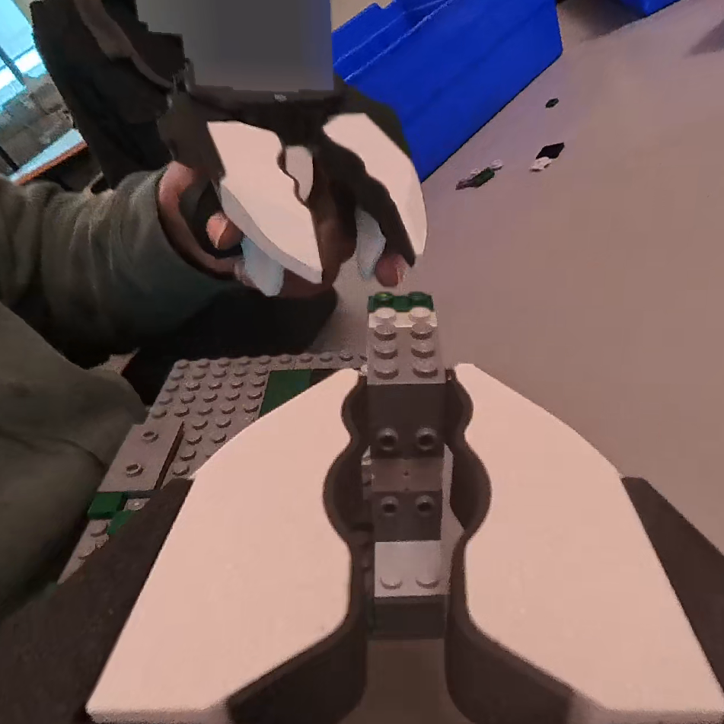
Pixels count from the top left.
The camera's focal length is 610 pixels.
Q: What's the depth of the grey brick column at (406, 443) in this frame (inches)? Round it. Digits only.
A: 5
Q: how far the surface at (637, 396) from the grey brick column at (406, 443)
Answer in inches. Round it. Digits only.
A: 6
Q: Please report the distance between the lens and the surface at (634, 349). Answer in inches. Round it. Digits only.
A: 10
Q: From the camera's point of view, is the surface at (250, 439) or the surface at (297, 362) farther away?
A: surface at (297, 362)
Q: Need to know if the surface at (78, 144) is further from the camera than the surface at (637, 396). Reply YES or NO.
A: YES
